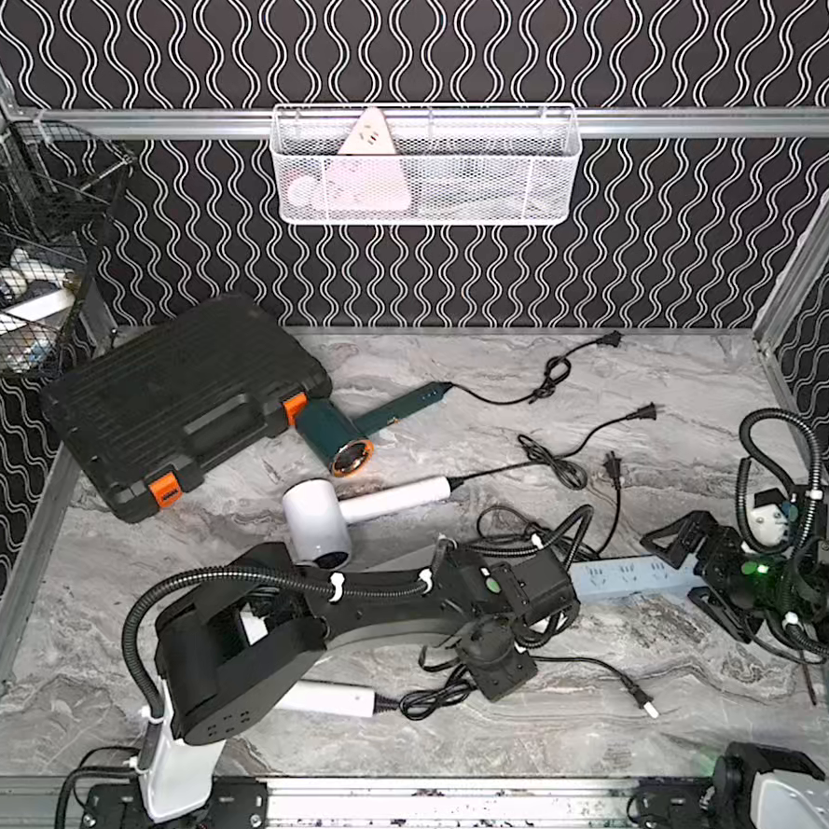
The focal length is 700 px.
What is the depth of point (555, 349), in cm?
121.0
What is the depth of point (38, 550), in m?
1.016
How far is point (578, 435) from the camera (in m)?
1.081
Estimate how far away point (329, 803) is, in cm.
77.9
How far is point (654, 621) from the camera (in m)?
0.901
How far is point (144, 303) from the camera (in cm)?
122.7
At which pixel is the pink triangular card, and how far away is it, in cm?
(366, 173), 87.4 cm
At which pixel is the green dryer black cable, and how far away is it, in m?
(558, 368), 1.174 m
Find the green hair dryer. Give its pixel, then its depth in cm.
(343, 441), 99.4 cm
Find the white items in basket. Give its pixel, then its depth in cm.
(34, 299), 77.5 cm
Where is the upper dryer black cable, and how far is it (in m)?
(563, 465), 1.037 m
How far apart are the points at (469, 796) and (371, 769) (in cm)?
11.4
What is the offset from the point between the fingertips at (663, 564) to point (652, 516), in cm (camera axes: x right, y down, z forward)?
6.1, -2.3, 20.2
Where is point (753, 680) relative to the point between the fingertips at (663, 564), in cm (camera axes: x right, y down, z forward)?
13.4, 15.6, 5.9
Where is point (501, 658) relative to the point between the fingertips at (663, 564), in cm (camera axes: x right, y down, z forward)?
-19.5, 8.6, -6.0
